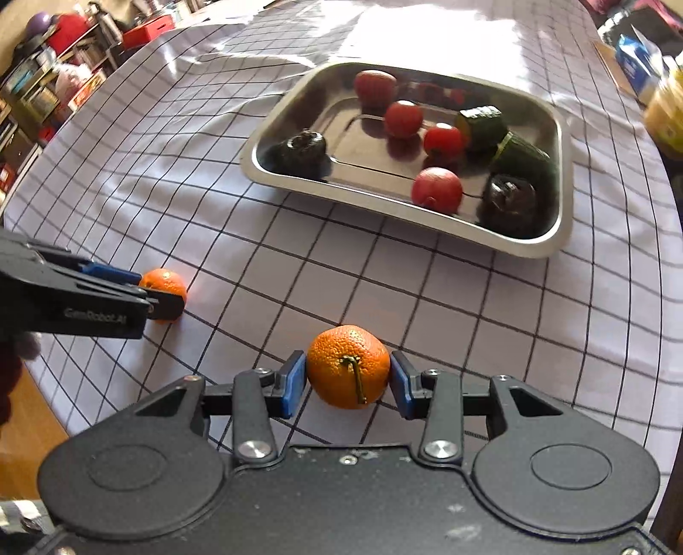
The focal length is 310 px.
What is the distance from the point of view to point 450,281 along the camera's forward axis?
203mm

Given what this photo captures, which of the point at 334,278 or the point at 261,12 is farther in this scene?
the point at 261,12

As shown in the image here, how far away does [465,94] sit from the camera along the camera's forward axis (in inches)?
9.86

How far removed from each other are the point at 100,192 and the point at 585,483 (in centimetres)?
48.7

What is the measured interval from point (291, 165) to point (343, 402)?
19.0 centimetres

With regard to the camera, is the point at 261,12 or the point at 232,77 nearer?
the point at 232,77

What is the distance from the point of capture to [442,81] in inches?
9.93

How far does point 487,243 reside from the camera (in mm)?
174

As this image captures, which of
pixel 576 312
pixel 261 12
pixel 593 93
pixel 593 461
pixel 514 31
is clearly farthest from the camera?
pixel 261 12

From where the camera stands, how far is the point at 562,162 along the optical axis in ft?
0.632

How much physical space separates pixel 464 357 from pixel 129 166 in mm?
426

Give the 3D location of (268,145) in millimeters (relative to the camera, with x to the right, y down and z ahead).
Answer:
(-69, -114, 249)

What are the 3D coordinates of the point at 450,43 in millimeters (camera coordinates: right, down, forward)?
(129, -304, 310)

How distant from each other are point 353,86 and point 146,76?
36.6cm

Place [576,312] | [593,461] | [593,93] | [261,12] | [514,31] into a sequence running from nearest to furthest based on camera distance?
[593,461] < [576,312] < [593,93] < [514,31] < [261,12]

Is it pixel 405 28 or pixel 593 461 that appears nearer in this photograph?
pixel 593 461

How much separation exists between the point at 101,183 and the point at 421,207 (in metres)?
0.409

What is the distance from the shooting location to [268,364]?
19.7cm

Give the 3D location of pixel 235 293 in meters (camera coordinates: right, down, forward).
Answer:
(-0.083, 0.009, 0.222)

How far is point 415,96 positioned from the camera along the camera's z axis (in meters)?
0.272

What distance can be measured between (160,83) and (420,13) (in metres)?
0.444

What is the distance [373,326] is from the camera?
199 millimetres

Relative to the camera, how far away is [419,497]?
0.144ft
